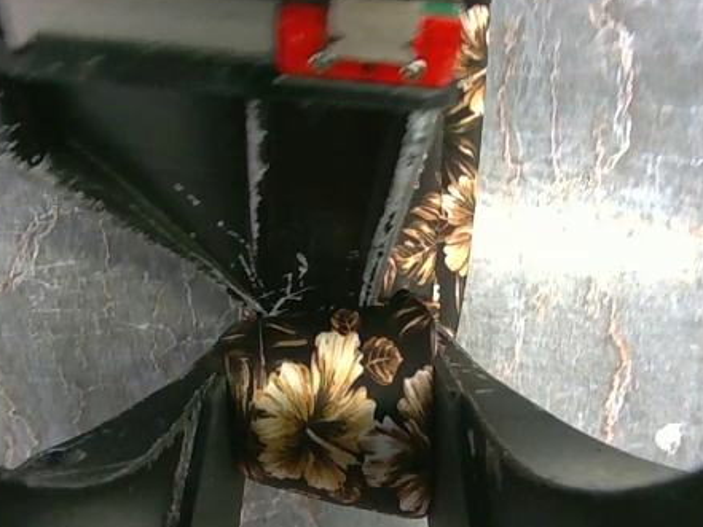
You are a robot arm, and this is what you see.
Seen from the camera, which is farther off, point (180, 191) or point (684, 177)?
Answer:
point (684, 177)
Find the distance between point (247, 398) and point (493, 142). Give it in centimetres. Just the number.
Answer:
10
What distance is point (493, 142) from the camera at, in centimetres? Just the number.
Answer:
16
